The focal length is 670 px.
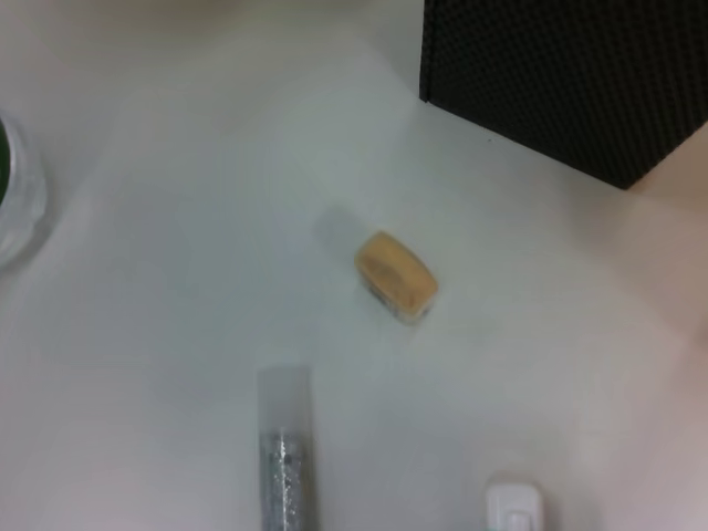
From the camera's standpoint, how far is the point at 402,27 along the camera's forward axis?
0.222 metres

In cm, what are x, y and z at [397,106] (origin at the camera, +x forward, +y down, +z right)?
(21.7, -5.2, 1.2)

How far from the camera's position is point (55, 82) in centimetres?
22.6

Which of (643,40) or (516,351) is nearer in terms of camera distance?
(643,40)

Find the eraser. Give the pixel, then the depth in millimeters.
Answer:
(395,274), 174 millimeters

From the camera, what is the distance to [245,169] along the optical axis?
0.216 m

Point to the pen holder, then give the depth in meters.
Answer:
[564, 79], 0.164 meters

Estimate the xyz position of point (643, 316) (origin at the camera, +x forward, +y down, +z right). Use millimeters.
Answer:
(198, 15, 83)

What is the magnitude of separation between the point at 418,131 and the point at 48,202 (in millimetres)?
121

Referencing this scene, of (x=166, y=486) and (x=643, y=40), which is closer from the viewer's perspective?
(x=643, y=40)

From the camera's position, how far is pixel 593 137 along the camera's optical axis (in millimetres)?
185

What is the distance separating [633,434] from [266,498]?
10.6cm

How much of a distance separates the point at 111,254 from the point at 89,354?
0.032 m

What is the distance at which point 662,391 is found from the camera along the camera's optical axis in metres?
0.194

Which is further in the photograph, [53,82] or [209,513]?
[53,82]

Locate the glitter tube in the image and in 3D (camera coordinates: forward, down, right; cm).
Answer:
[284, 454], at (19.0, 5.3, -2.2)

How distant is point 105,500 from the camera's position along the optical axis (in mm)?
198

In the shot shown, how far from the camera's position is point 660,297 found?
7.83 inches

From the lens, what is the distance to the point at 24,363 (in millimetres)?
208

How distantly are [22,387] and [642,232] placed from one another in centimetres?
19.4
